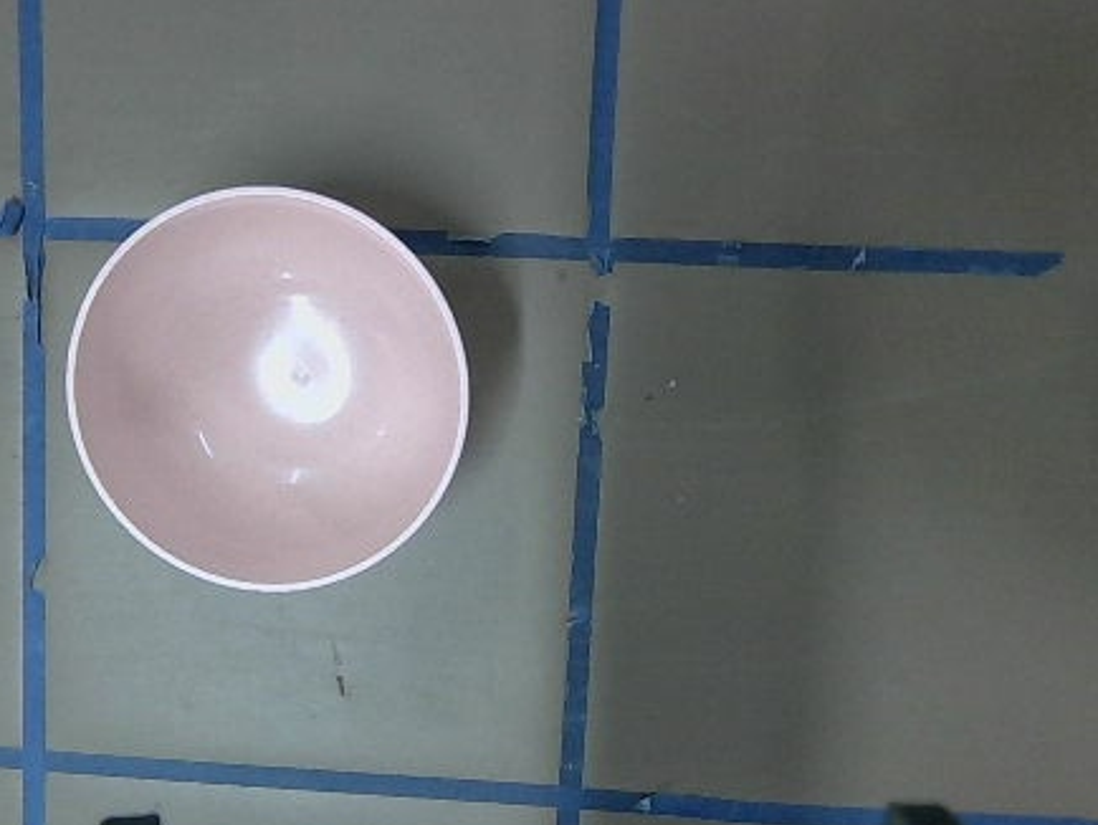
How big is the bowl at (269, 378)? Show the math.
Physical span ≈ 14.9 cm
Opposite edges: (266, 188), (266, 590)
Span in pixels = 590 - 188 = 402 px
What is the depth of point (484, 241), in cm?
48.4
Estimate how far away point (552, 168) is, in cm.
47.8
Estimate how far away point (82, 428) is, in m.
0.438
